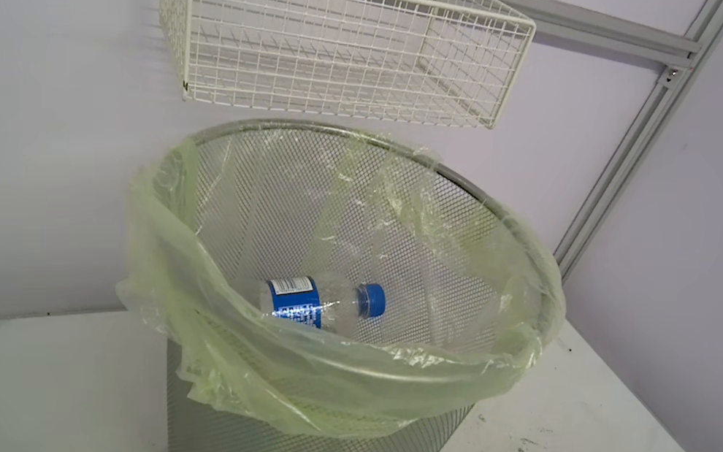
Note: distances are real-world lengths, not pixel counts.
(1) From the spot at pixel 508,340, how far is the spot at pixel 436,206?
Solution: About 18.3 cm, straight-line.
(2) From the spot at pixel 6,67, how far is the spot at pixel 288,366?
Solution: About 38.8 cm, straight-line.
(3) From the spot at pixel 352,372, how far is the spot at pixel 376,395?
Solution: About 1.7 cm, straight-line.
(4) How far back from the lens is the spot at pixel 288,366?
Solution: It's roughly 21.8 cm from the lens.
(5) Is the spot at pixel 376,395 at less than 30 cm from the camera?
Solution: yes
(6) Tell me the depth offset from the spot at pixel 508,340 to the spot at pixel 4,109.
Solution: Roughly 18.0 cm.
